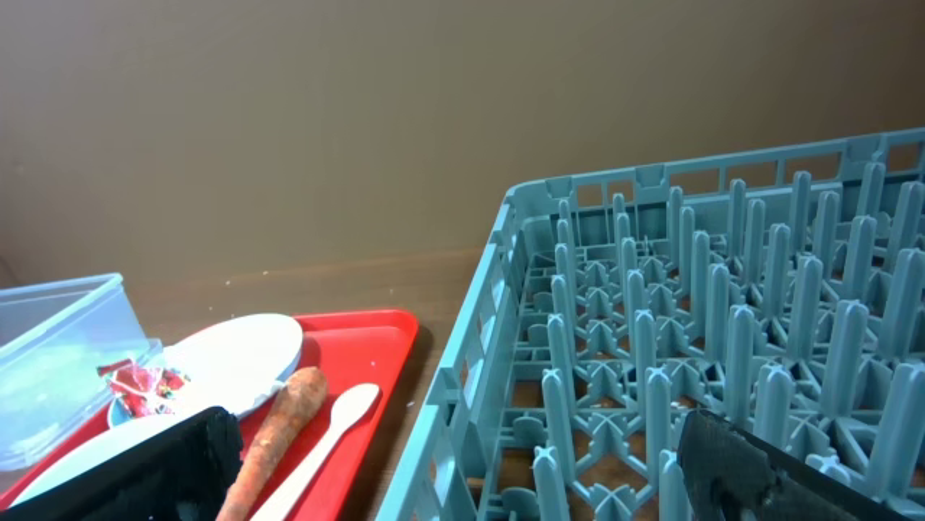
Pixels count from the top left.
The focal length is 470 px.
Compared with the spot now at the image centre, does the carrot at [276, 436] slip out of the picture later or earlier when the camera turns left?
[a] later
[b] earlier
[a] later
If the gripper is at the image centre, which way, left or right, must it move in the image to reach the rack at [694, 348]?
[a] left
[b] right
[b] right
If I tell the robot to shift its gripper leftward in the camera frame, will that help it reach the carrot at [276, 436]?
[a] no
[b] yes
[b] yes
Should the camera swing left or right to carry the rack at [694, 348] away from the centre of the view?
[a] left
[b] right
[a] left
